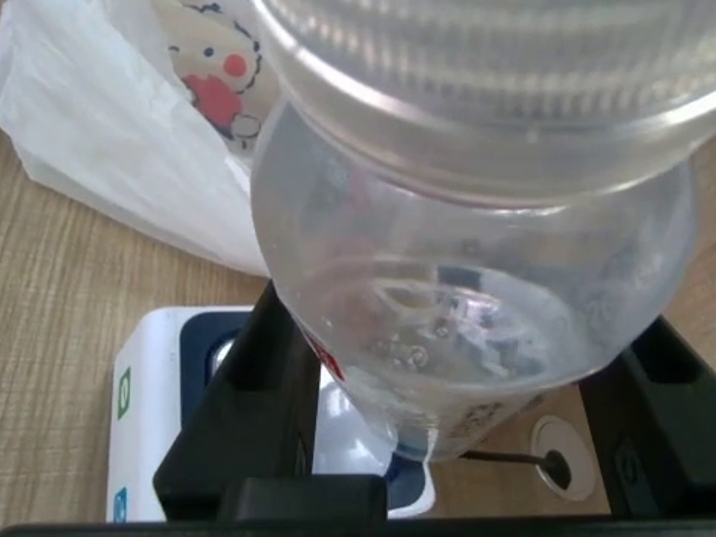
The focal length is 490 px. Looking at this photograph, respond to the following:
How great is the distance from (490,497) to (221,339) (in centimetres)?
19.5

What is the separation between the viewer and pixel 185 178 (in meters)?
0.23

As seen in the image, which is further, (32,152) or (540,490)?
(540,490)

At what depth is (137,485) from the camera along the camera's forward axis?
16.2 cm

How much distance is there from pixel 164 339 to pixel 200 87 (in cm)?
22.6

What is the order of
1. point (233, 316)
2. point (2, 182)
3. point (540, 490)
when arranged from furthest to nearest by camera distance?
1. point (540, 490)
2. point (2, 182)
3. point (233, 316)

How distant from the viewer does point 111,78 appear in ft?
0.70

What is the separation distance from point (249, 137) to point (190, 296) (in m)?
0.14

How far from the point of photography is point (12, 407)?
0.20m

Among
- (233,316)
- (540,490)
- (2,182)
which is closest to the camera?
(233,316)

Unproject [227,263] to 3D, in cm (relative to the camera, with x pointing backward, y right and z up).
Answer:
(-26.7, -6.9, 0.3)

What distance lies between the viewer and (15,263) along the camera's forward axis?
0.758 feet

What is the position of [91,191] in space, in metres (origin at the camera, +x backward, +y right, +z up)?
(-0.248, -0.129, 0.038)

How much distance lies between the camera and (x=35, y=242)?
0.24 m

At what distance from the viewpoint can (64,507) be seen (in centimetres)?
19.0

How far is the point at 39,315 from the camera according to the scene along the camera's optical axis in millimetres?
223

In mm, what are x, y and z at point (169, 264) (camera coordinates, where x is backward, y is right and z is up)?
(-268, -100, 2)

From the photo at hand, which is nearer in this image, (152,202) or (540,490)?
(152,202)

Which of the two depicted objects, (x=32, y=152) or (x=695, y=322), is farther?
(x=695, y=322)

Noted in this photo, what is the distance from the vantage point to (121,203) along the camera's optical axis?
0.25m

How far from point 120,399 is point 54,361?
1.53 inches

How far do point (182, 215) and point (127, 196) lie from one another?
1.08 inches

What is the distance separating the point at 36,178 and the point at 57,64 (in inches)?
2.56
